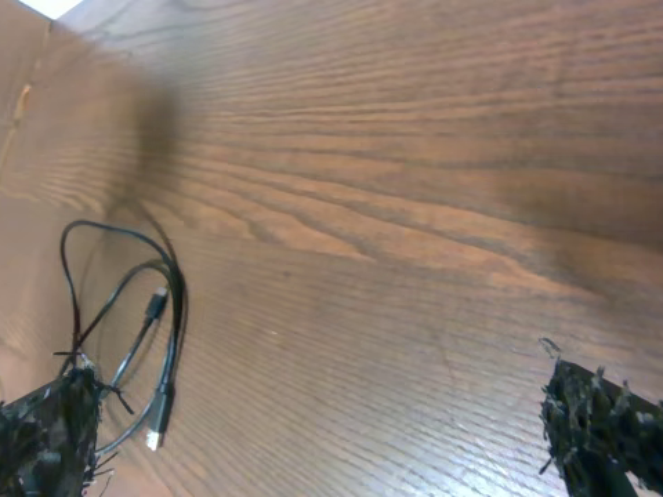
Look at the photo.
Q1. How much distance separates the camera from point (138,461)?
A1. Approximately 31.8 centimeters

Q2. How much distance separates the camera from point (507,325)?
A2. Approximately 18.5 centimeters

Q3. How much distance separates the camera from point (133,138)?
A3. Approximately 45.7 centimeters

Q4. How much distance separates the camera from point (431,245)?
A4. Approximately 21.5 centimeters

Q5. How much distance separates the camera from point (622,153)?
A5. Approximately 17.4 centimeters

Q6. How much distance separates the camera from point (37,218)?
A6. Approximately 59.8 centimeters

